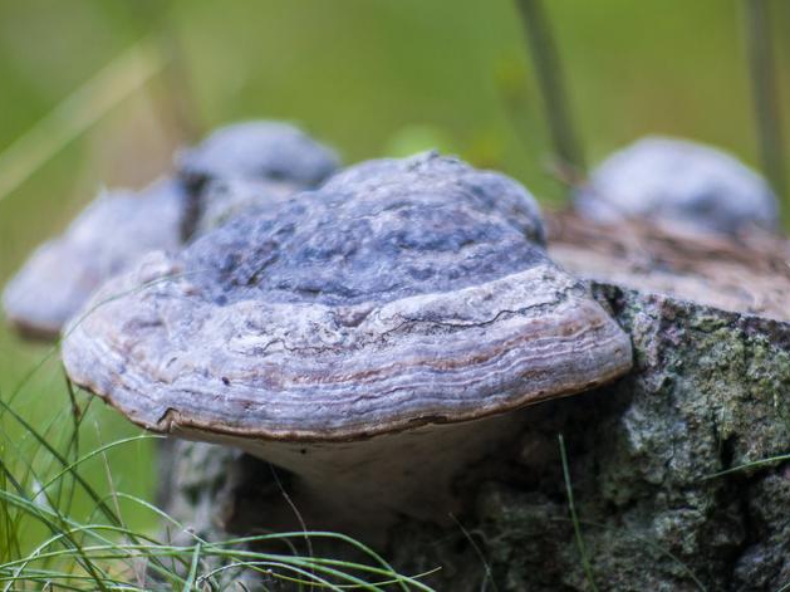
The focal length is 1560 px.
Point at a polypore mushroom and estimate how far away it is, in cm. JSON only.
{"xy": [353, 336], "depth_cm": 41.7}
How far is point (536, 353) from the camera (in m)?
0.411
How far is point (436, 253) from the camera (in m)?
0.442
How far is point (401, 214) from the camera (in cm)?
45.5
